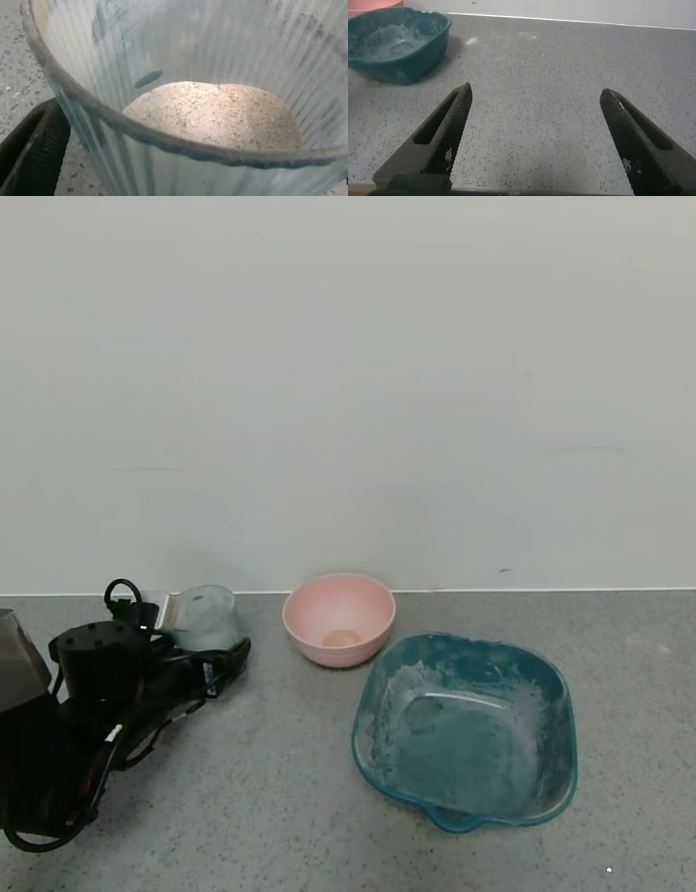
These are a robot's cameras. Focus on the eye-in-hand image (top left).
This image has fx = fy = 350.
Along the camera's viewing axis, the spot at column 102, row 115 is 5.2 cm out.
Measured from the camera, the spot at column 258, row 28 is 13.6 cm away.
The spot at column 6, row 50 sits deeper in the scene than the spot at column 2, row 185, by 12.3 cm.
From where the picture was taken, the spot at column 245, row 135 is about 15.7 cm away.
